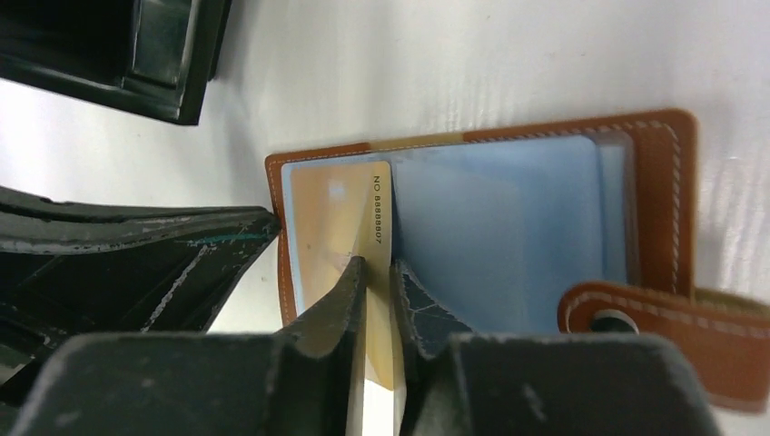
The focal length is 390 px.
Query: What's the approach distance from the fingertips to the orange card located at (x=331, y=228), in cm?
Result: 1.8 centimeters.
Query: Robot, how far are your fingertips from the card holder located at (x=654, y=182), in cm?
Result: 9.1 centimeters.
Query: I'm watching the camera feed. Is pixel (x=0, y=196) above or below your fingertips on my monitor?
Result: Above.
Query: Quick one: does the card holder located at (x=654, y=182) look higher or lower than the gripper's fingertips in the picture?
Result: Higher.
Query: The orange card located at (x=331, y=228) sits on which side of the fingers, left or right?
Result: Left.
